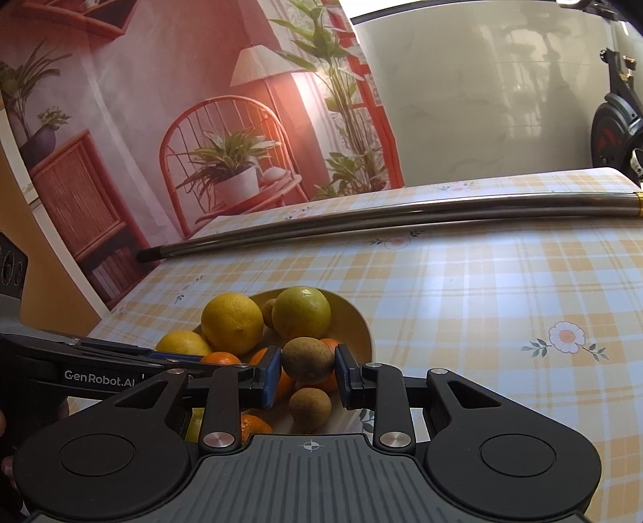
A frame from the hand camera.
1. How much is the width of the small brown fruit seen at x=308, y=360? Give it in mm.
Just about 25 millimeters.
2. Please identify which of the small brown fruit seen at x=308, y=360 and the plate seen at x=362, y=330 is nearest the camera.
The closer one is the small brown fruit.
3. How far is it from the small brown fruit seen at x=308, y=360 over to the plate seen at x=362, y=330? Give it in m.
The distance is about 0.086 meters.
